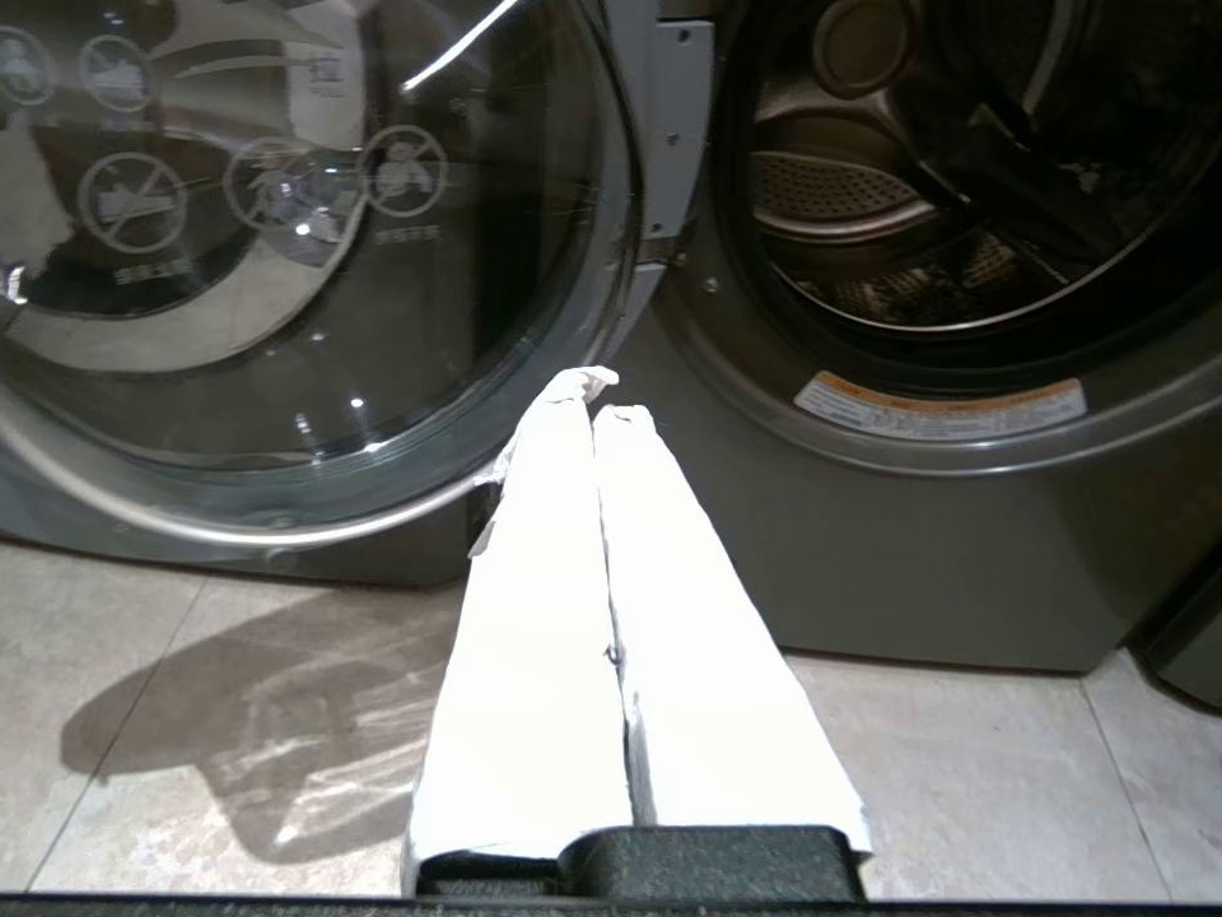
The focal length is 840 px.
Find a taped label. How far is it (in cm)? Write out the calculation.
Pixel: (905, 418)
Edge pixels: (796, 404), (1086, 413)
Size in pixels = sqrt((1086 - 796)^2 + (413 - 404)^2) = 290 px
Real size ≈ 24.2 cm
Distance = focal length * real size / size in pixels = 840 * 24.2 / 290 = 70.1 cm
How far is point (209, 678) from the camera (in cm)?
86.0
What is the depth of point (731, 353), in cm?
70.6
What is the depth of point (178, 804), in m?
0.756
